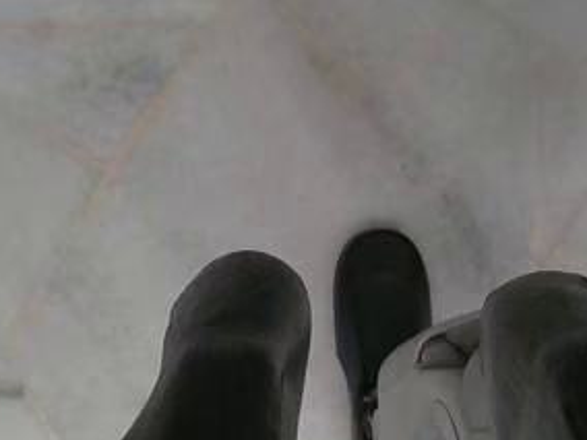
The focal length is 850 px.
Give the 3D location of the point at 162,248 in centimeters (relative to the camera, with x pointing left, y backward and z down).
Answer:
(9.6, -61.6, 2.2)

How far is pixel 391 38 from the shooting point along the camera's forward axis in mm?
603

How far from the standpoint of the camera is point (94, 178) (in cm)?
61.6

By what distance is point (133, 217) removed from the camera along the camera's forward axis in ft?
2.022

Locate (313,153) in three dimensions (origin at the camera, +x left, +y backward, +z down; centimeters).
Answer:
(-1.5, -60.9, -4.8)

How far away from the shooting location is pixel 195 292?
0.103 m

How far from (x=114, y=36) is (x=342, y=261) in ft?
0.760

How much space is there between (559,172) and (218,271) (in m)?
0.539

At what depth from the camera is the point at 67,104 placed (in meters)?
0.615

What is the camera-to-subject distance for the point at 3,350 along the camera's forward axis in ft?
2.053

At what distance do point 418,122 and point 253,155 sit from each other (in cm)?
12.3

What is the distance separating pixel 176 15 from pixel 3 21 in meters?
0.126

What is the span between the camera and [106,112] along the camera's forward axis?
614mm

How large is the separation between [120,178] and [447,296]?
10.06 inches

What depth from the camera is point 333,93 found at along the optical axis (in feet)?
1.989

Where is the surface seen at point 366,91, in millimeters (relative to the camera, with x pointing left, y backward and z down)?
(-54, -605, -93)

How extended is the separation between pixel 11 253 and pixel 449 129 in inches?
13.20

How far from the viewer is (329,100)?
1.990ft
